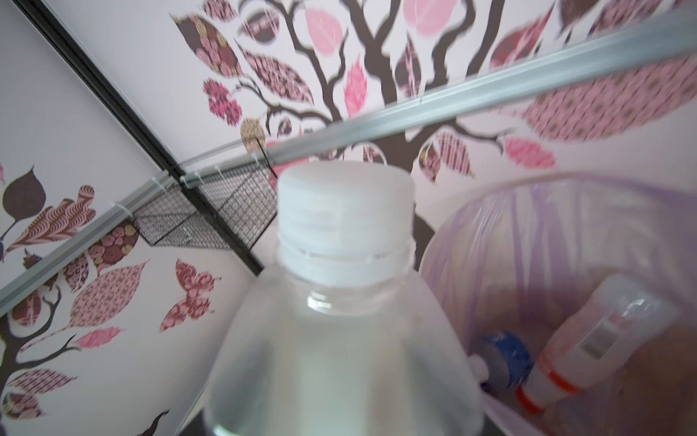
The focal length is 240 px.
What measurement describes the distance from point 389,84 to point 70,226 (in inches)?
27.04

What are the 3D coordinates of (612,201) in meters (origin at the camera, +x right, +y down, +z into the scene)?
(0.288, -0.005, 0.256)

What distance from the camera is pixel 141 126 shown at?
0.601 meters

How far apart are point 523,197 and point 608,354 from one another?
182 mm

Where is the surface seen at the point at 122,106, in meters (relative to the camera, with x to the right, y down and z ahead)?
(-0.506, -0.220, 0.571)

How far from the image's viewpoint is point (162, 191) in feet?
2.055

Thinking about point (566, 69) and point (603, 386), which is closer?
point (566, 69)

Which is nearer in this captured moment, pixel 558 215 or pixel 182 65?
pixel 558 215

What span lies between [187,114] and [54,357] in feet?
1.735

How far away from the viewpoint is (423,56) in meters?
0.304

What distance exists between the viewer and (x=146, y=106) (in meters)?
0.561

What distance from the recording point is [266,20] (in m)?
0.345

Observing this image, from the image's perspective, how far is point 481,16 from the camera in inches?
10.27

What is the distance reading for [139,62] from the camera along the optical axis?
0.486 m

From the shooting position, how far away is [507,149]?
34.2 centimetres

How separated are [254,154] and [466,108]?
0.364 m
